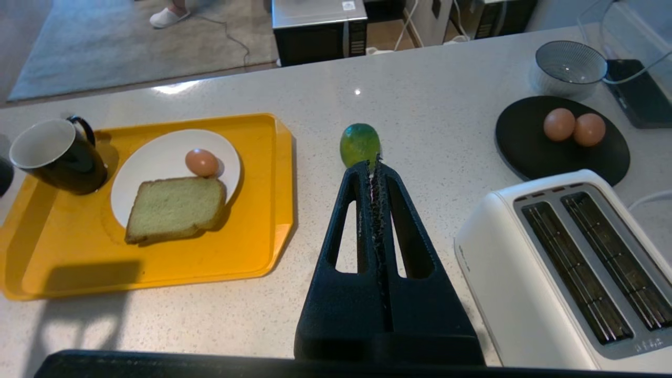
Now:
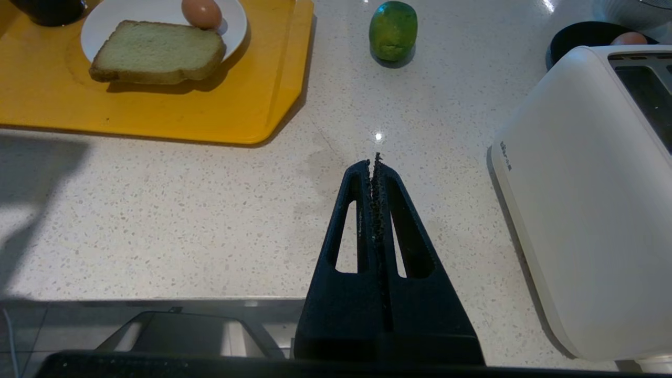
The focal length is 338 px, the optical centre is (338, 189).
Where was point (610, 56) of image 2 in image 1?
[515, 200]
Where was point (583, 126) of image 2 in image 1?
[506, 256]
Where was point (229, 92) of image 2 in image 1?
[235, 228]
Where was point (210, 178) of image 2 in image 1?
[233, 311]
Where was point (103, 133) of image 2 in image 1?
[142, 286]
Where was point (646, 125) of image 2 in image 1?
[542, 266]
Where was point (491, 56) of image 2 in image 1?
[447, 147]
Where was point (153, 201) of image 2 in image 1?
[191, 341]
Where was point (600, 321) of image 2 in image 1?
out of view
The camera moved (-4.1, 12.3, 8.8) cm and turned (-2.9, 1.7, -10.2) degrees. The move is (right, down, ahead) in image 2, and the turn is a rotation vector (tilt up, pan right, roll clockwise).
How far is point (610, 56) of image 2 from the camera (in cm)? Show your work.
Match in image 1: (515, 200)
Lens distortion: small
Without the rotation = (515, 200) rotated by (2.9, -1.7, 10.2) degrees = (499, 213)
Disparity in y = 213 - 56 = 157 px
Pixels from centre = 213 - 189 = 24 px
Depth = (focal length · move down - pixels from centre · move ahead) / disparity = (338 · 12.3 - 24 · 8.8) / 157 = (4157.4 - 211.2) / 157 = 3946.2 / 157 = 25.1 cm
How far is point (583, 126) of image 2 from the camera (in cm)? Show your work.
Match in image 1: (506, 256)
Lens distortion: small
Without the rotation = (506, 256) rotated by (2.9, -1.7, 10.2) degrees = (479, 265)
Disparity in y = 265 - 126 = 139 px
Pixels from centre = 265 - 189 = 76 px
Depth = (focal length · move down - pixels from centre · move ahead) / disparity = (338 · 12.3 - 76 · 8.8) / 139 = (4157.4 - 668.8) / 139 = 3488.6 / 139 = 25.1 cm
